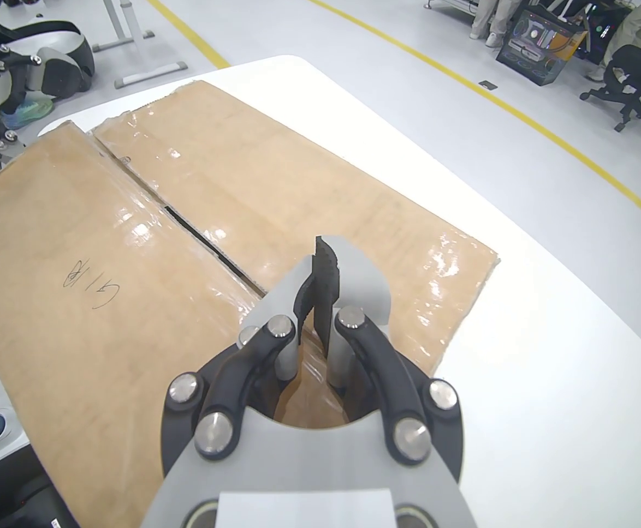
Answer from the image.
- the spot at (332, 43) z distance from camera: 200.6 cm
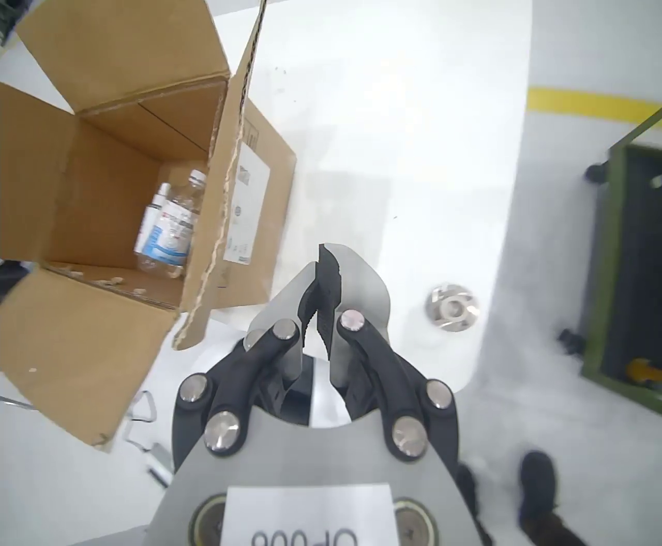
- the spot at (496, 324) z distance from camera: 79.9 cm
